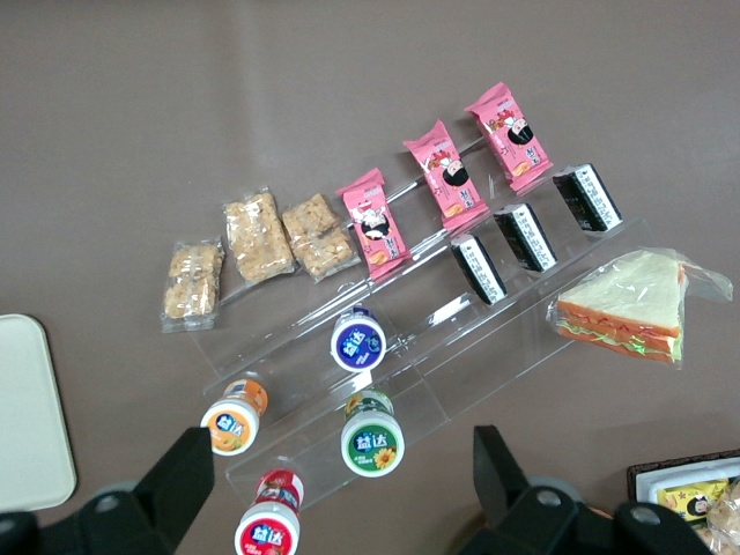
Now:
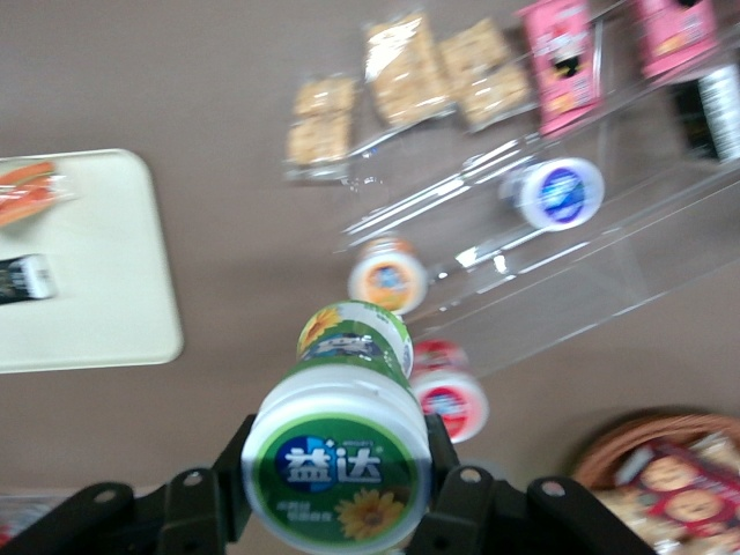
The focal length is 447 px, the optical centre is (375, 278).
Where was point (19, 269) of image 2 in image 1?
out of view
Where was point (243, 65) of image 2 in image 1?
[125, 238]
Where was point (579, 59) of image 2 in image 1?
[386, 225]
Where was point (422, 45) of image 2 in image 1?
[268, 217]
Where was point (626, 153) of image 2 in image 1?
[450, 284]
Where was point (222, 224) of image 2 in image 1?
[112, 371]
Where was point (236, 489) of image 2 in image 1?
on the gripper
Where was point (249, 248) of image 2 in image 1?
[137, 389]
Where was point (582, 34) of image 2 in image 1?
[383, 207]
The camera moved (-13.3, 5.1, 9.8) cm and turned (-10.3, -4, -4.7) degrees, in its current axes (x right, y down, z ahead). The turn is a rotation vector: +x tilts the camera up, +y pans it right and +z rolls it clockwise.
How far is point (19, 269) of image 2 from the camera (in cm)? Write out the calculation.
In image 1: out of view, so can't triangulate
Depth ≈ 52.4 cm
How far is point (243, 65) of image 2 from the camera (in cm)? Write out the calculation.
In image 1: (125, 238)
Lens distortion: small
Without the rotation = (125, 238) rotated by (10.3, 4, 4.7) degrees = (164, 138)
Shift in x = 164 - 243 = -79 px
Pixels from centre = 164 - 375 = -211 px
Depth = (focal length × move right - pixels from centre × move ahead) / shift = (447 × (-13.3) - (-211) × 9.8) / (-79) = (-5945.1 - (-2067.8)) / (-79) = -3877.3 / (-79) = 49.1 cm
